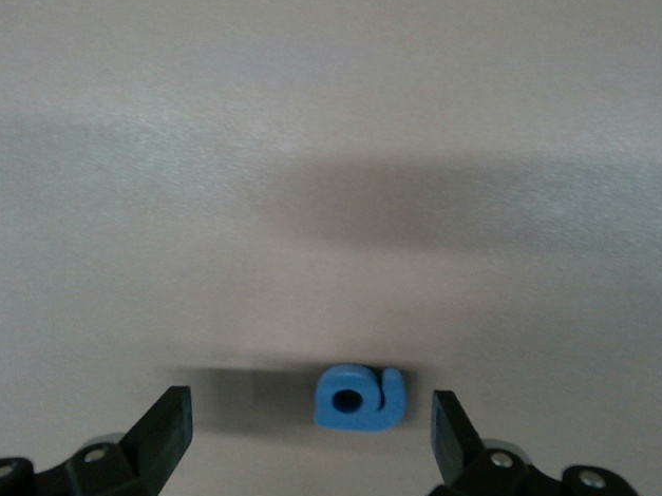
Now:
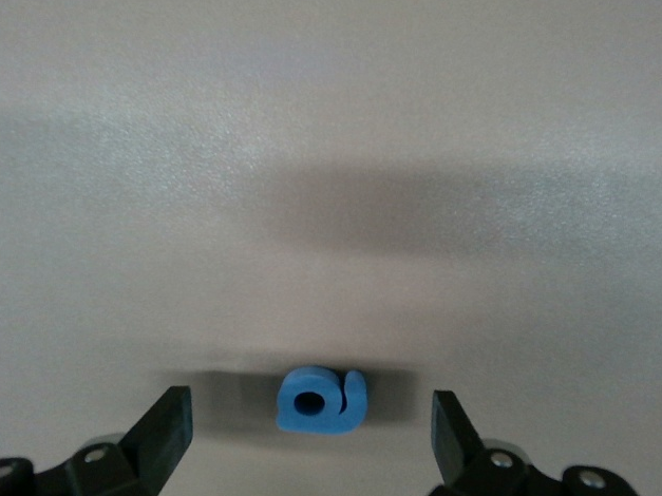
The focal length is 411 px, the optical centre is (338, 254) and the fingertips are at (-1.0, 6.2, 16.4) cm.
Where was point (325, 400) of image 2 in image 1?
[363, 398]
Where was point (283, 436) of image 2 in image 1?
[312, 434]
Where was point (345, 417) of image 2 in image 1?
[383, 414]
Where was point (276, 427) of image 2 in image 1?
[311, 425]
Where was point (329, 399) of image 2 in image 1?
[366, 397]
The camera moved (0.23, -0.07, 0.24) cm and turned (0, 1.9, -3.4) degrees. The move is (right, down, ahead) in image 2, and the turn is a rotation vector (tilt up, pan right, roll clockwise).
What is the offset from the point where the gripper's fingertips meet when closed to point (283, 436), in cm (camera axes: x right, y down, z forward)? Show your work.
Match in image 1: (312, 434)
Lens distortion: small
With the camera's turn undone = (312, 434) rotated by (0, -1.9, 3.4) degrees = (288, 432)
Shift in x = 288 - 283 = 5 px, too small to triangulate
Depth ~ 16.4 cm
Right of the camera = (x - centre x) * depth / focal length = (283 - 338) * 16.4 / 411 = -2.2 cm
Down from the camera = (y - centre y) * depth / focal length = (436 - 254) * 16.4 / 411 = 7.3 cm
From the fingertips = (right, down, depth) - fingertips = (-2.2, 7.3, 16.4) - (-1.0, 6.2, 16.4) = (-1.2, 1.1, 0.0) cm
Would closing now pinch that exact spot? maybe
